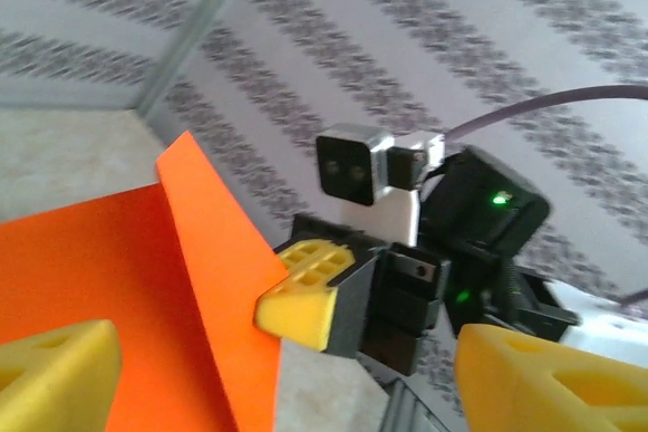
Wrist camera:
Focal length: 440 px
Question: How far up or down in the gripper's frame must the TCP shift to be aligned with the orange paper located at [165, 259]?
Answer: 4.6 cm down

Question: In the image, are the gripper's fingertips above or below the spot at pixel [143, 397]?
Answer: Above

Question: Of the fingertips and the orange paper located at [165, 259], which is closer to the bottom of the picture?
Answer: The fingertips

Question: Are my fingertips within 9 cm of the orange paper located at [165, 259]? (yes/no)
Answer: No

